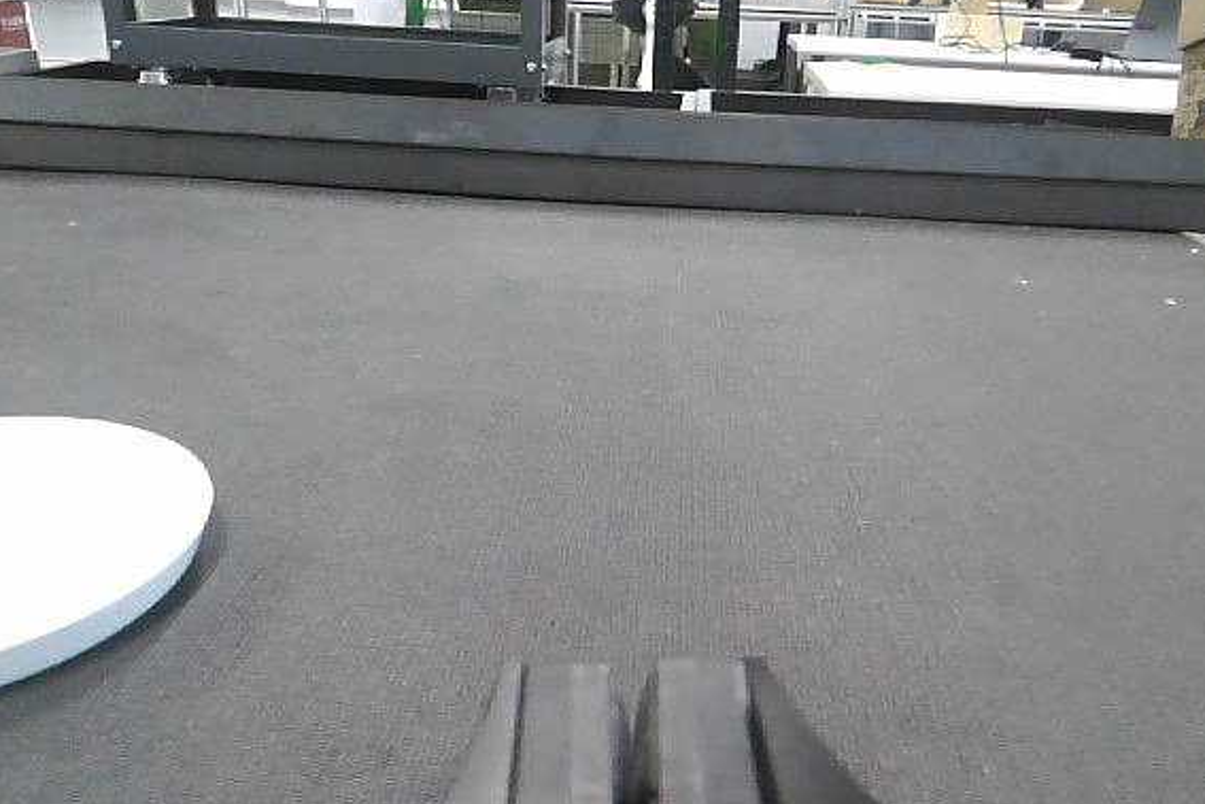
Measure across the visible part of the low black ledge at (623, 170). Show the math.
Physical size ≈ 8.3 cm
Edges: (622, 204), (627, 108)
Apparent size = √((627 - 622)² + (204 - 108)²) = 96 px
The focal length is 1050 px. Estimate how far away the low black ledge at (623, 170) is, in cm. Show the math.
Distance from the camera = focal length × physical size / apparent size = 1050 × 8.3 / 96 = 90.8 cm
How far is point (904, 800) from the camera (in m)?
0.302
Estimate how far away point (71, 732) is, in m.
0.308
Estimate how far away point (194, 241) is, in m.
0.779
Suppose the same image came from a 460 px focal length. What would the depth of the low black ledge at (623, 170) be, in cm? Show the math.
Distance from the camera = focal length × physical size / apparent size = 460 × 8.3 / 96 = 39.8 cm
